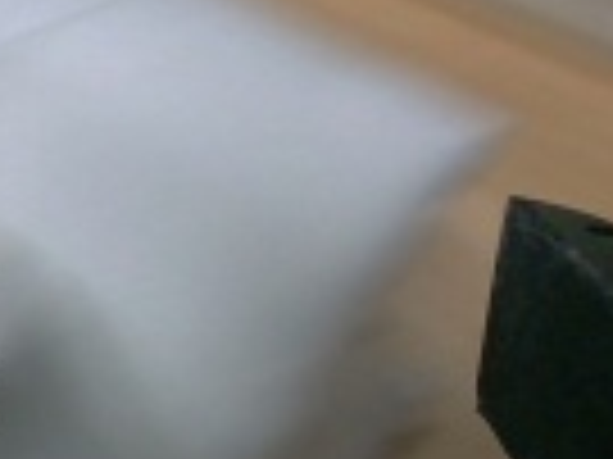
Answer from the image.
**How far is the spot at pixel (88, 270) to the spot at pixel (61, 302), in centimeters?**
About 0.7 centimeters, straight-line.

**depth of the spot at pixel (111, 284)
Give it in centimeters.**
Close to 14.2 centimeters.

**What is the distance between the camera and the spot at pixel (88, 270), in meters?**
Approximately 0.144 meters.

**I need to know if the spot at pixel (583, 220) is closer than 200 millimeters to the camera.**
Yes

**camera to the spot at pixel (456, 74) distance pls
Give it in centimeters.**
The spot at pixel (456, 74) sits about 20.9 centimeters away.

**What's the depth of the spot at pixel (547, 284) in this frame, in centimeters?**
9.5 centimeters, roughly.

